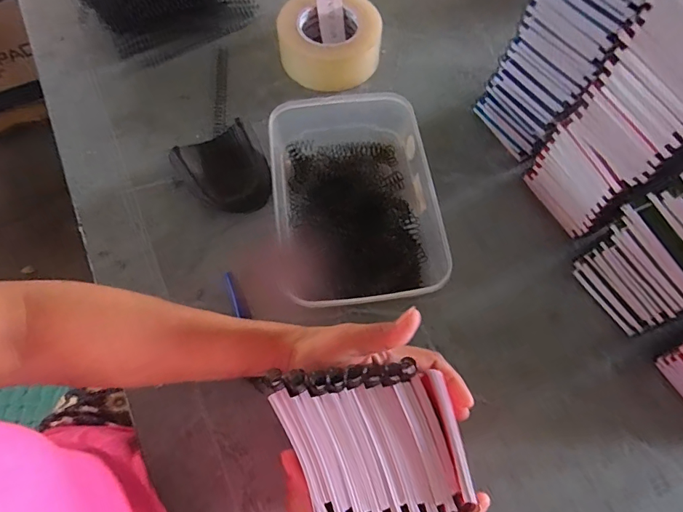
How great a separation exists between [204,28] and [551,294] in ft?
1.888

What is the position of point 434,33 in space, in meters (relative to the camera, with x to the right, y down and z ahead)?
(0.133, -0.318, 0.620)

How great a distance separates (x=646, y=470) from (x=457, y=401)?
219mm

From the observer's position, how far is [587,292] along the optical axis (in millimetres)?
465

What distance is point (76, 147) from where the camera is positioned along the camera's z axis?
53.8cm

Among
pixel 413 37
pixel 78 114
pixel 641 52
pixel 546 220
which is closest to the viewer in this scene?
pixel 641 52

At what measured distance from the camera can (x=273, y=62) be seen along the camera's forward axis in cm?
58.1

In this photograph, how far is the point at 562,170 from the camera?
452 millimetres

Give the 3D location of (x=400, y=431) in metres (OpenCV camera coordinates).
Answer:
(0.039, 0.115, 0.283)

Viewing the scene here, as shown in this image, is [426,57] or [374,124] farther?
[426,57]

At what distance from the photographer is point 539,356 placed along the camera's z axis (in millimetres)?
438

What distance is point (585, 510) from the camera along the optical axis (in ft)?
1.234

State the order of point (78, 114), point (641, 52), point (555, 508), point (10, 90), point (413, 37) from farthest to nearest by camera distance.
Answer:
1. point (10, 90)
2. point (413, 37)
3. point (78, 114)
4. point (555, 508)
5. point (641, 52)

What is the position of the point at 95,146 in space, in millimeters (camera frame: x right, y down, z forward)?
(-306, -136, 540)

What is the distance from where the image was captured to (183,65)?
0.581 metres

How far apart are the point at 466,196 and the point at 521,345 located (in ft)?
0.594

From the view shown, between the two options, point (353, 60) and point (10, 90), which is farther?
point (10, 90)

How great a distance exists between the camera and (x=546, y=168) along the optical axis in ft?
1.552

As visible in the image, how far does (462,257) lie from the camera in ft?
1.552

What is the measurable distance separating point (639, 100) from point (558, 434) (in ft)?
0.990

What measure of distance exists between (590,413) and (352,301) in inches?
10.09

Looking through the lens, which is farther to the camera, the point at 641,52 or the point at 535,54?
the point at 535,54

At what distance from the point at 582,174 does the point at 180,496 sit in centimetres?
48.7
